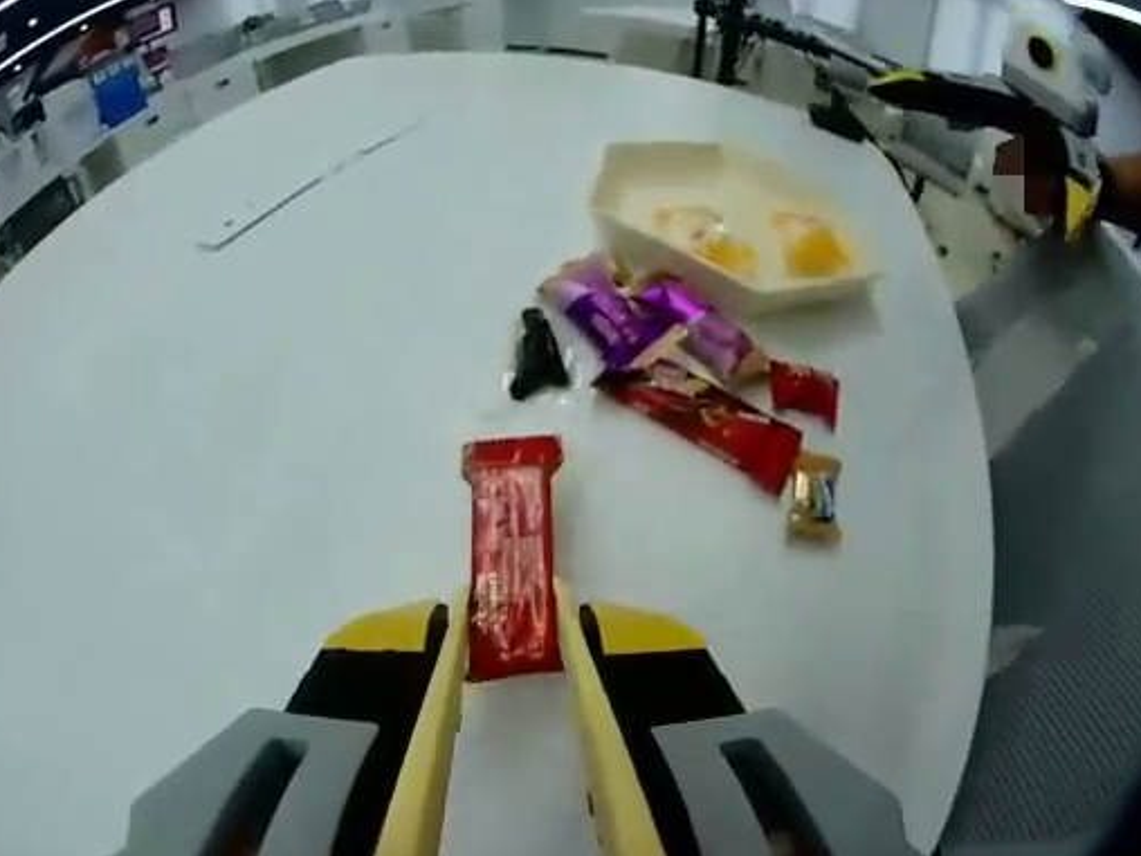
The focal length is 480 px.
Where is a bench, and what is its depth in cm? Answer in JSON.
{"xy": [203, 432], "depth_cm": 21.6}
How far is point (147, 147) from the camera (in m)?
1.395
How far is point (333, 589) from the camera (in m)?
0.166
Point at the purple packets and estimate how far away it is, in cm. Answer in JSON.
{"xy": [639, 315], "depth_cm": 22.5}
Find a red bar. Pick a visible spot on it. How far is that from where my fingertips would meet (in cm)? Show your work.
Where the fingertips would meet: pixel (498, 584), depth ≈ 12.4 cm
Red bar: pixel (513, 556), depth ≈ 14.2 cm
Forward = object depth − fingertip depth = 14.2 − 12.4 = 1.8 cm
Right of the fingertips ≈ 0.4 cm
Down from the fingertips ≈ -0.3 cm
Distance = √(forward² + right² + down²) = √(1.8² + 0.4² + (-0.3)²) = 1.9 cm
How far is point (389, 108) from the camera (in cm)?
53.7
